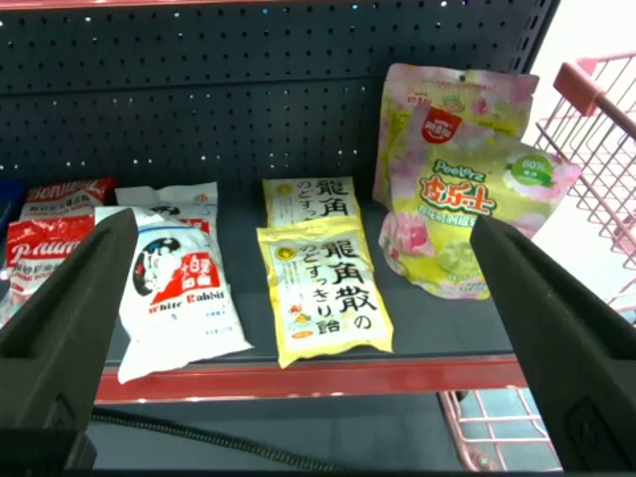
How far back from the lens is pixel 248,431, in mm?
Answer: approx. 641 millimetres
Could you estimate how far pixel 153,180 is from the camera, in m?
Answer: approx. 0.527 metres
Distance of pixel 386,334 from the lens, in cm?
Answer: approx. 41.9 centimetres
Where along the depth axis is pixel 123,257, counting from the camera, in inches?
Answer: approx. 4.3 inches
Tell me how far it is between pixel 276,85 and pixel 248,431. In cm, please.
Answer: approx. 48.8 centimetres
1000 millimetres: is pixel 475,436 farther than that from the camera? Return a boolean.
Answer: false
